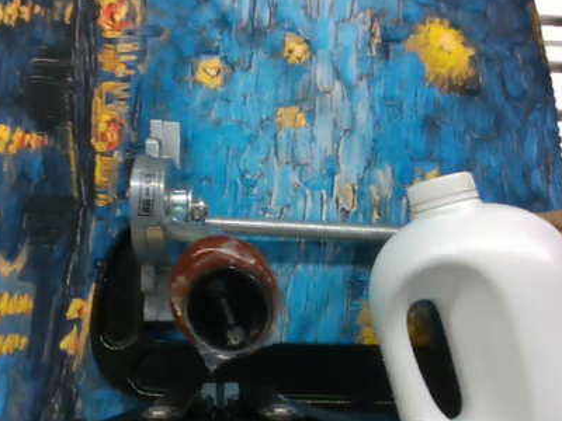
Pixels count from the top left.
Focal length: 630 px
How far is point (314,97) from me, looking through this camera?
A) 9.6 inches
B) 85.8 inches
C) 19.9 inches
D) 41.3 inches

C

how far away is point (287,111) from the camera in this shot
A) 40.3 inches
B) 19.9 inches
C) 81.7 inches

B

From this vantage point, how far off is point (347,225)?
A) 18.3 inches
B) 9.6 inches

A

Range to point (86,222)?
A) 9.4 inches
B) 18.9 inches
C) 37.8 inches

B

How much distance separates the camera from point (100,201)?
A) 31.1 inches
B) 19.0 inches
C) 11.6 inches
D) 50.8 inches

B

What's the range from the camera to point (489,119)?
A) 20.0 inches
B) 32.2 inches
C) 12.4 inches
D) 52.0 inches

A

